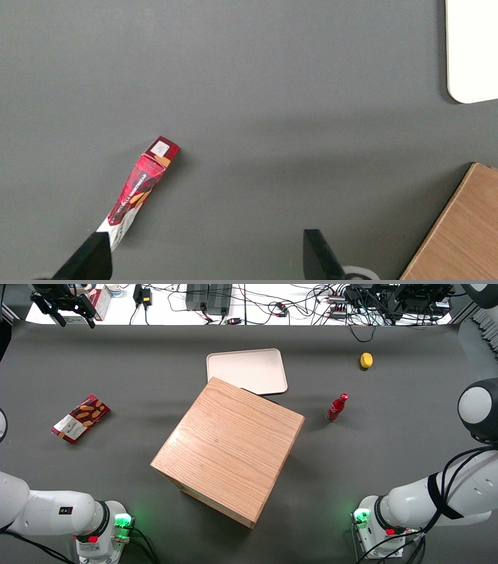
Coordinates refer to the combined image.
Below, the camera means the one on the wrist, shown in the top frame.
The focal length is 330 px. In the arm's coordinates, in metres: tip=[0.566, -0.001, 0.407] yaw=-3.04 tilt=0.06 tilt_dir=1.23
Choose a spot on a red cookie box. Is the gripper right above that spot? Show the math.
Red cookie box: at (143, 185)
Going straight down, the gripper lands at: (226, 107)
Gap right in the picture ≈ -0.119 m
Gap up in the picture ≈ -0.099 m
Picture right, in the arm's axes = (cos(yaw), sin(yaw)) = (cos(-3.04), sin(-3.04)) = (-0.995, -0.101)
Picture up, in the arm's axes = (-sin(yaw), cos(yaw)) = (0.101, -0.995)
Move = gap right × picture right + gap up × picture up = -0.119 × (-0.995, -0.101) + (-0.099) × (0.101, -0.995) = (0.108, 0.111) m
New position = tip + move = (0.566, -0.001) + (0.108, 0.111) = (0.674, 0.110) m
Distance to move = √(0.108² + 0.111²) = 0.155 m
Lined up (within 0.02 m)? 0.155 ≥ 0.02, so no
